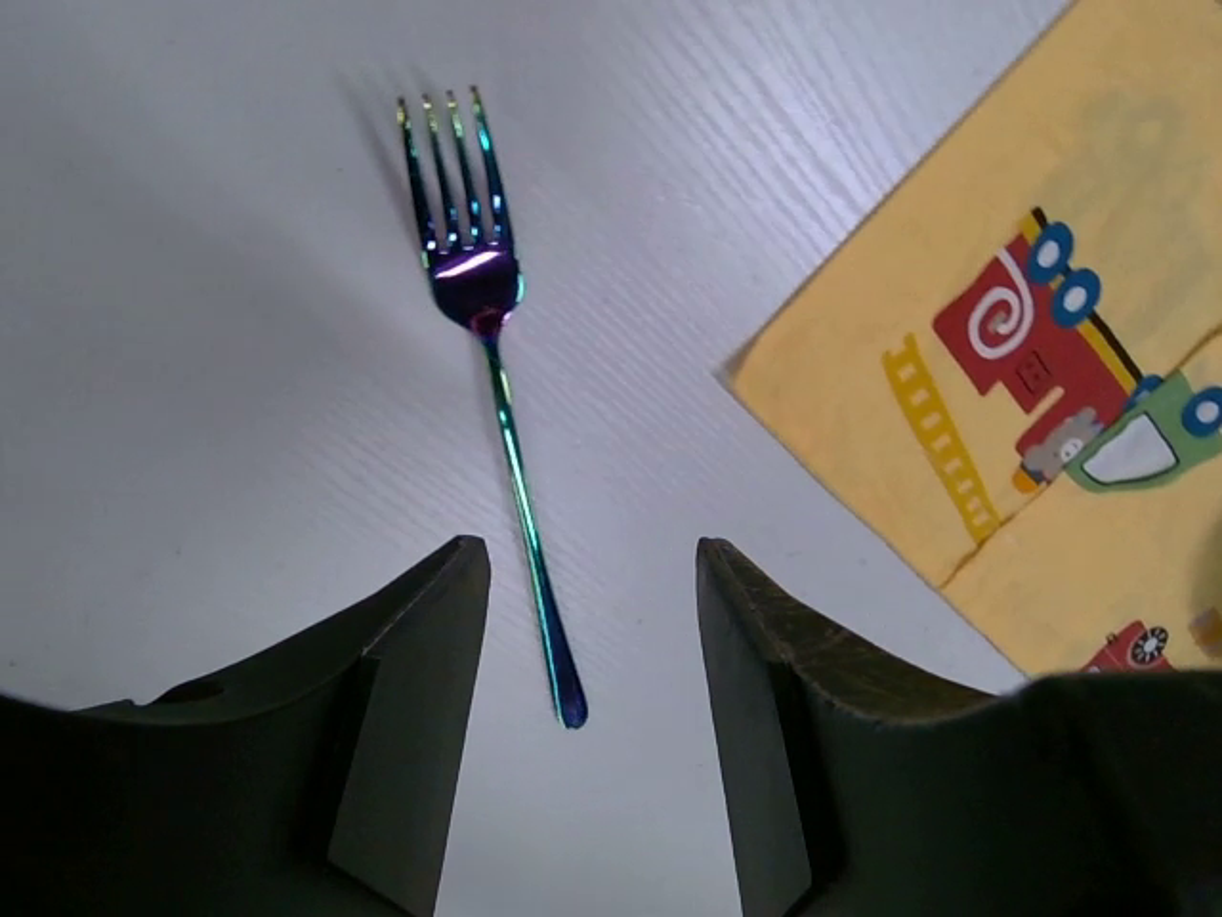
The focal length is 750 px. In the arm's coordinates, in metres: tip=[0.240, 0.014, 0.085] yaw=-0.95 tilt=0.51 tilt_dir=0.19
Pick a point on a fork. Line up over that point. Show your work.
Fork: at (472, 268)
Spot straight below the gripper: (536, 417)
Offset right in the image ≈ -0.015 m
Offset up in the image ≈ 0.044 m
Image right, in the arm's axes = (cos(yaw), sin(yaw)) = (cos(-0.95), sin(-0.95)) = (0.582, -0.813)
Image up, in the arm's axes = (-sin(yaw), cos(yaw)) = (0.813, 0.582)
Move = offset right × image right + offset up × image up = -0.015 × (0.582, -0.813) + 0.044 × (0.813, 0.582) = (0.027, 0.038) m
Goal = tip + move = (0.240, 0.014) + (0.027, 0.038) = (0.267, 0.052) m
Distance to move = √(0.027² + 0.038²) = 0.047 m
Lined up already (within 0.02 m)? 0.047 ≥ 0.02, so no
